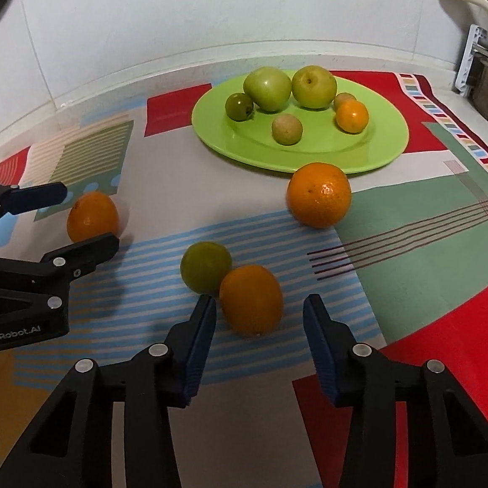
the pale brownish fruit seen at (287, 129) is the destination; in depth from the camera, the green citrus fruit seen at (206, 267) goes farther
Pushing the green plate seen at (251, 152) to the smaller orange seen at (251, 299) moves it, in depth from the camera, closer
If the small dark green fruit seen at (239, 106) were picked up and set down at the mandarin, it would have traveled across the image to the right.
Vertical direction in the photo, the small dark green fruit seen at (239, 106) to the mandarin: down.
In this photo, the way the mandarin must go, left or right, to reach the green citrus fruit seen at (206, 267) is left.
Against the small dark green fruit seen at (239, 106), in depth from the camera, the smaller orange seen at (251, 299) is closer.
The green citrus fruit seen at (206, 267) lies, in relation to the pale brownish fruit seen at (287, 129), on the left side of it in the image.
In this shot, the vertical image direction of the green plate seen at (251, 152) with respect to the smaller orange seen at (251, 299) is up.
